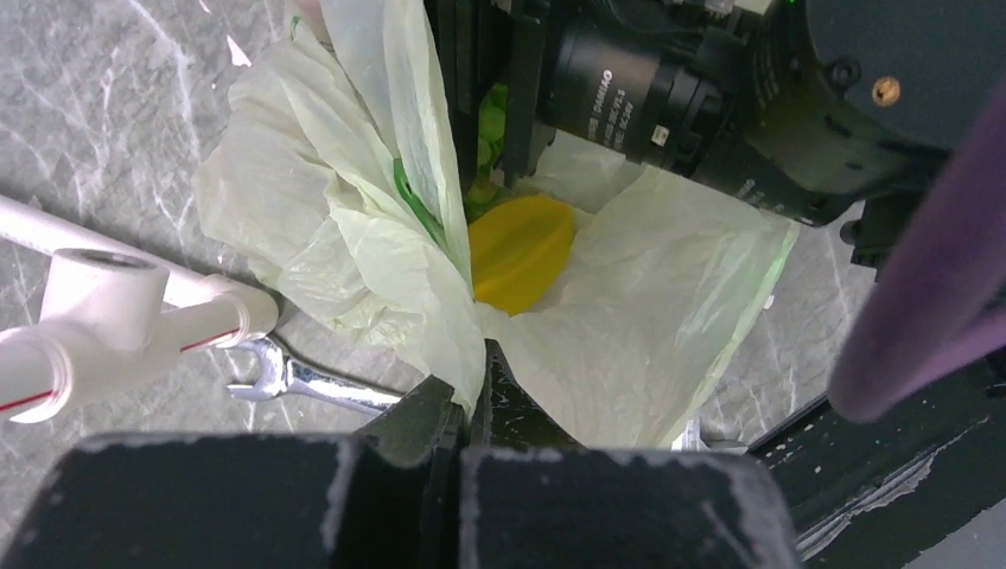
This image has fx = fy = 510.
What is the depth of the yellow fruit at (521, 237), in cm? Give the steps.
True size ≈ 6.4 cm
Opposite edges: (518, 198), (528, 307)
Size in the image = √((528 − 518)² + (307 − 198)²) = 109 px
Distance from the camera = focal length × true size ÷ size in the image = 510 × 6.4 ÷ 109 = 29.9 cm
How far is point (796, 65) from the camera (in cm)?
10.1
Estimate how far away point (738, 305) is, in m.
0.259
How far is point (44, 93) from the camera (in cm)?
34.4
